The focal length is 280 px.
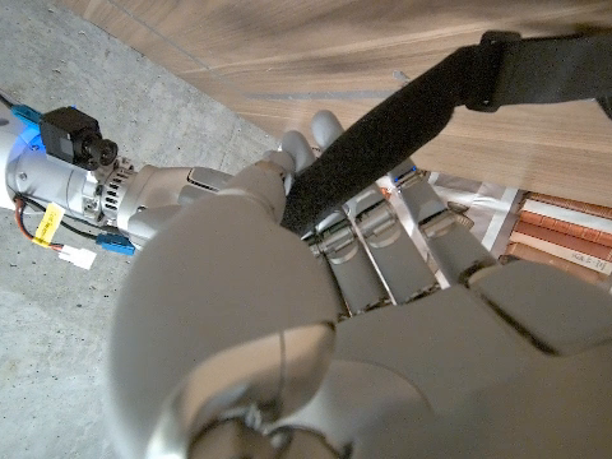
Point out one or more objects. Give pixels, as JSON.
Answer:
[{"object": "strap", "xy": [435, 103]}]

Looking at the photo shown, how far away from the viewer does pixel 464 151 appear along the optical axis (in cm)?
39.4

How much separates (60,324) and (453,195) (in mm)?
923

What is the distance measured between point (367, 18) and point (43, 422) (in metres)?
1.043

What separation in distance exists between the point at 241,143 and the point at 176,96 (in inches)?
7.71

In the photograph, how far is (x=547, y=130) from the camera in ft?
0.877

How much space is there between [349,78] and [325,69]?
0.106 feet

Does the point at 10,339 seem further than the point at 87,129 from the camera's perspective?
Yes

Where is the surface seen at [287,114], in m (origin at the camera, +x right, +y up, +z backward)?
(-0.037, 0.227, -0.618)

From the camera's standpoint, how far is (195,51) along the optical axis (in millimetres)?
508

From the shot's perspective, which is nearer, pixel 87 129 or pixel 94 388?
pixel 87 129

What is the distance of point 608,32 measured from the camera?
15.7 centimetres

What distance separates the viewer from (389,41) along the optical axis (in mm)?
255

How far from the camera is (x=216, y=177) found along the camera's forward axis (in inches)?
10.62

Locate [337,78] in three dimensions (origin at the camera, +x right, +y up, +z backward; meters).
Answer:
(0.041, 0.177, -0.366)

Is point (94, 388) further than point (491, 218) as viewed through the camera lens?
Yes

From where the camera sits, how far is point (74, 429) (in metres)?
0.777

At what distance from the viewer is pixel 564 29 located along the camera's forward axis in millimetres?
169
